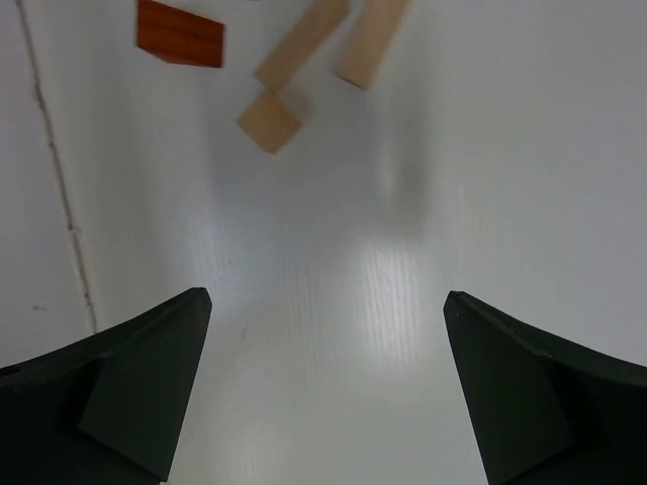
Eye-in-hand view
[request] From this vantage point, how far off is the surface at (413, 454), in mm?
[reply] 337 mm
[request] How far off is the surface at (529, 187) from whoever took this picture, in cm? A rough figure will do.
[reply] 29 cm
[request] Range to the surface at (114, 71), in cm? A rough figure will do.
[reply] 29 cm
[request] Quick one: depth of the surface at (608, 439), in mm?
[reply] 64 mm
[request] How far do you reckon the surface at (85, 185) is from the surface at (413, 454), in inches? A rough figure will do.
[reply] 14 in
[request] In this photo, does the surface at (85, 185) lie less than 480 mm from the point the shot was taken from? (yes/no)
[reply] yes
